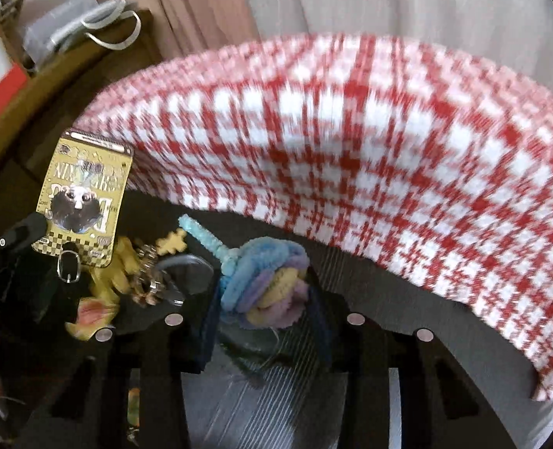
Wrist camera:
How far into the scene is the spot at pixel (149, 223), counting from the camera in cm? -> 24.8
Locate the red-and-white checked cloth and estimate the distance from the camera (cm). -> (361, 181), 14.3 centimetres
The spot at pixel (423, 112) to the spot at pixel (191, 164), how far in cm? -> 17.5
